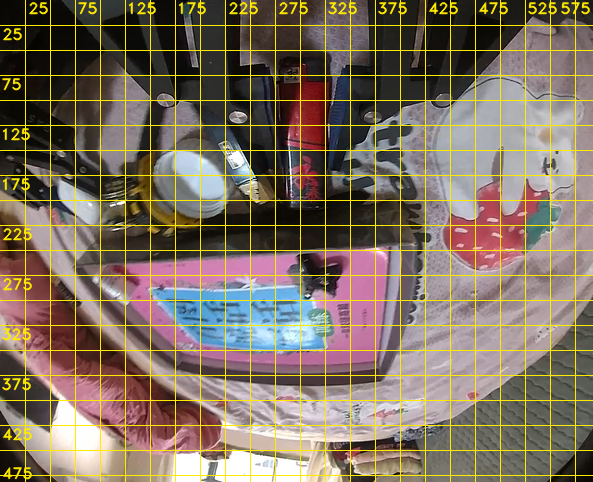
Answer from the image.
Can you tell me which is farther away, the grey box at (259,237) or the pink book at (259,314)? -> I think the pink book.
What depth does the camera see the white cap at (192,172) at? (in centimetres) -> 12.9 centimetres from the camera.
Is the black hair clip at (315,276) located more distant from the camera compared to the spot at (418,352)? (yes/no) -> no
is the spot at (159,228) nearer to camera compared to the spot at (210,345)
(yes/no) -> yes
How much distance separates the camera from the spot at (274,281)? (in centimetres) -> 17.7 centimetres from the camera.
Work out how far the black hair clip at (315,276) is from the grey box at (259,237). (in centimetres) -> My estimate is 4.5 centimetres.
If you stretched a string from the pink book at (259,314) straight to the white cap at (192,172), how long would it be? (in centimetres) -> Roughly 13.7 centimetres.
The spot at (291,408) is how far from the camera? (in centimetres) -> Roughly 47.0 centimetres.
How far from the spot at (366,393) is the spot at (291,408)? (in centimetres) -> I'd say 22.2 centimetres.
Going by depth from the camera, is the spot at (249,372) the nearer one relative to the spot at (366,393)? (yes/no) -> yes
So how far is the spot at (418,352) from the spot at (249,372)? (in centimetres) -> Straight line: 22.1 centimetres.
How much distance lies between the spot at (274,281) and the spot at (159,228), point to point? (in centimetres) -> About 9.1 centimetres apart.
